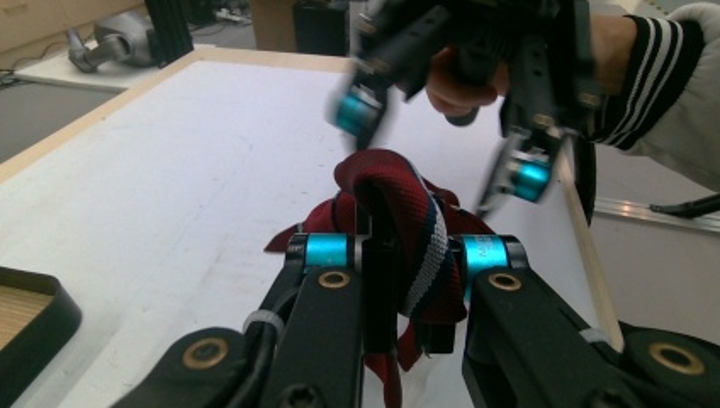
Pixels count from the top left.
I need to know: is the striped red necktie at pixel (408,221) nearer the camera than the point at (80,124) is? yes
